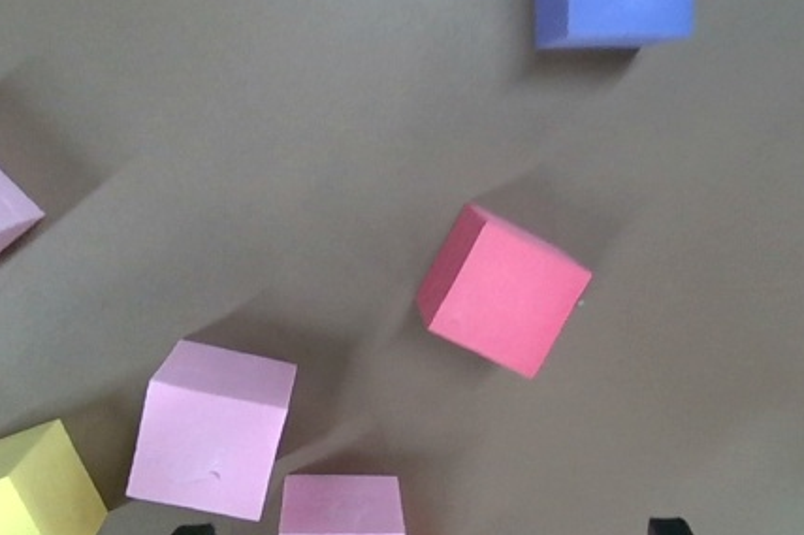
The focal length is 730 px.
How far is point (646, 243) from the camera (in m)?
0.415
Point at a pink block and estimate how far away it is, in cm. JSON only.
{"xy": [501, 289], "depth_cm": 34.4}
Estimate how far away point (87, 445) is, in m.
0.385
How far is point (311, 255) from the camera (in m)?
0.383
